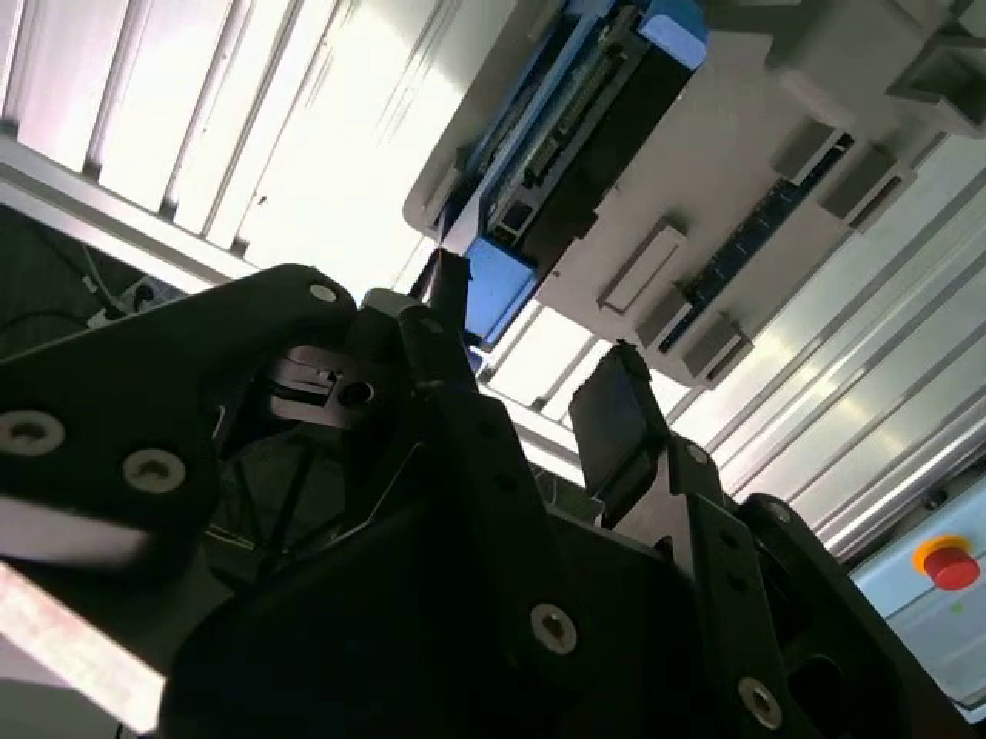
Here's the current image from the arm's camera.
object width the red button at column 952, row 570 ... 3 cm
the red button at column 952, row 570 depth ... 40 cm
